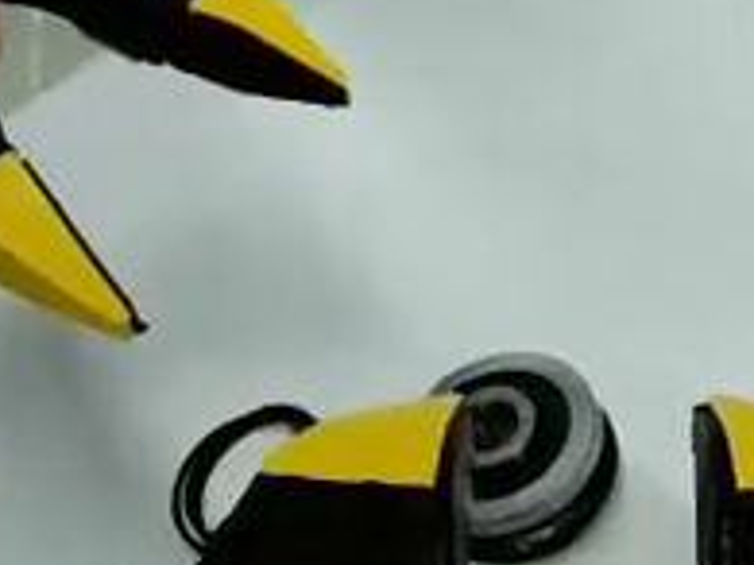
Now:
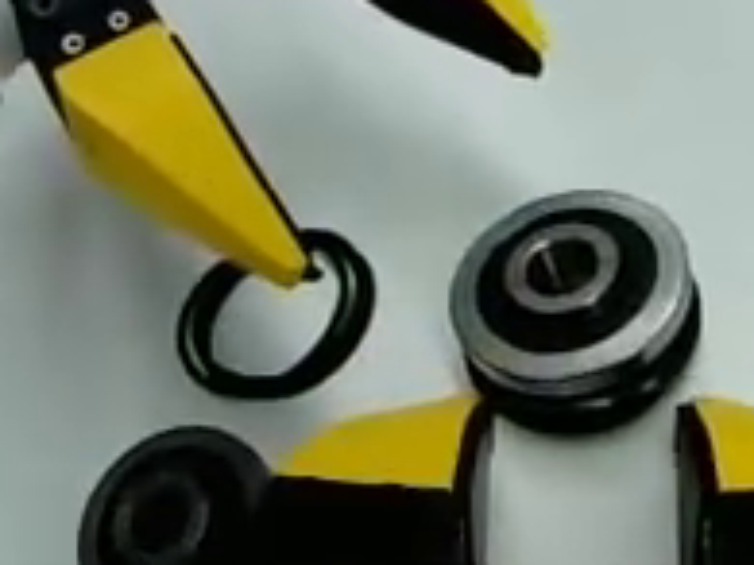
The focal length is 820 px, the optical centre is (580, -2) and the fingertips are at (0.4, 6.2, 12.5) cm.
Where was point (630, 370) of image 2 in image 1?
[557, 505]
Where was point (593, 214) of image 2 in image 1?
[511, 376]
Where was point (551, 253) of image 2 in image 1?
[478, 414]
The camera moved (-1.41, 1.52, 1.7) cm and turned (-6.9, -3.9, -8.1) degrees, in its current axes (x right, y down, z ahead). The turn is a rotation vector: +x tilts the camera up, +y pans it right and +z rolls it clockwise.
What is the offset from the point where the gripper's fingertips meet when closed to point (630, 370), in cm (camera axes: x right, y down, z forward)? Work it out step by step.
Match in image 1: (557, 505)
Lens distortion: too large to triangulate
Estimated depth: about 11.8 cm
Right of the camera: about 0.8 cm
Down from the camera: about 5.8 cm
From the fingertips = (right, down, depth) - fingertips = (0.8, 5.8, 11.8) - (0.4, 6.2, 12.5) = (0.4, -0.4, -0.7) cm
Would closing now pinch that exact spot? yes
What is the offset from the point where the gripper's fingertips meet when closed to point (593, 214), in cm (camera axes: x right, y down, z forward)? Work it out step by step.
Match in image 1: (511, 376)
Lens distortion: too large to triangulate
Estimated depth: about 14.1 cm
Right of the camera = (x - centre x) * depth / focal length = (593 - 580) * 14.1 / 820 = 0.2 cm
Down from the camera = (y - centre y) * depth / focal length = (214 - (-2)) * 14.1 / 820 = 3.7 cm
From the fingertips = (right, down, depth) - fingertips = (0.2, 3.7, 14.1) - (0.4, 6.2, 12.5) = (-0.2, -2.5, 1.6) cm
Would closing now pinch that exact spot? no
